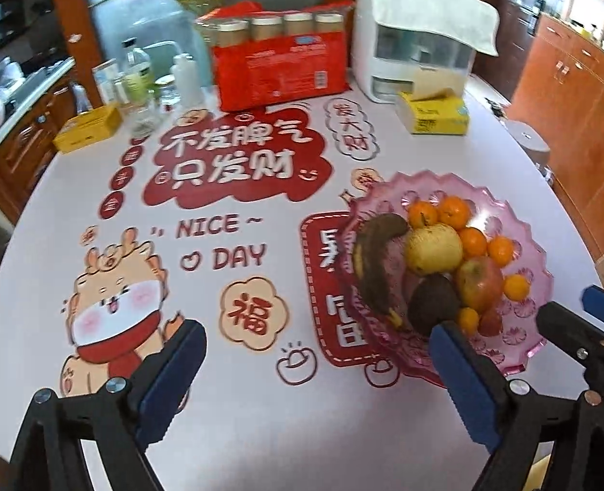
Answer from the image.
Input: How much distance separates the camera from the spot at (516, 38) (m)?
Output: Depth: 1.707 metres.
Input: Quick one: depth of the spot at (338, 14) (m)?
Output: Roughly 0.474 metres.
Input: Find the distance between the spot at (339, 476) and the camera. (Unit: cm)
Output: About 22.8 centimetres from the camera.
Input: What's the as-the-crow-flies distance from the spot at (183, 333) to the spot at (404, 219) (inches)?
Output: The distance is about 12.0 inches.
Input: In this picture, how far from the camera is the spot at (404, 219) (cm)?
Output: 34.7 centimetres from the camera.
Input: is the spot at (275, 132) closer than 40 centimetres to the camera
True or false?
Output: false
